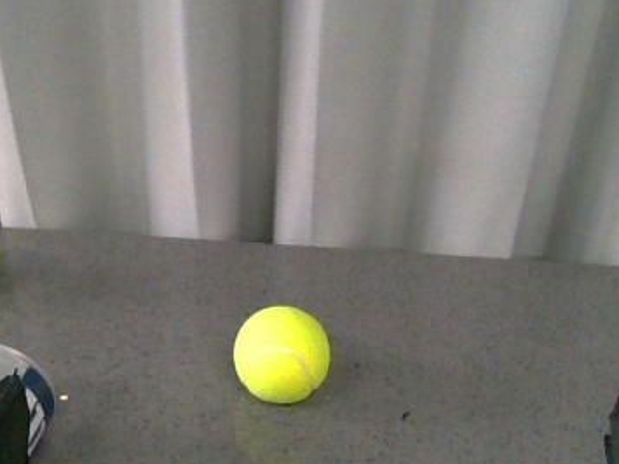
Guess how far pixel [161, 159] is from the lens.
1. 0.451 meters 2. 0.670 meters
2
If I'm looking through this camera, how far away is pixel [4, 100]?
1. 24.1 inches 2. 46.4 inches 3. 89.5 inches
1
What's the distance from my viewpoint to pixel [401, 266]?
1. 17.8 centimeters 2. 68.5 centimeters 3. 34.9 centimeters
2
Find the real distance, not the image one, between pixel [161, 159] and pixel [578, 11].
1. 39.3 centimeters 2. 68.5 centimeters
1
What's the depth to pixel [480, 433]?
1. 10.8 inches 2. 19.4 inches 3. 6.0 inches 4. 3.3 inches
2
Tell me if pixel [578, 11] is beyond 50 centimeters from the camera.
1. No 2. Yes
2
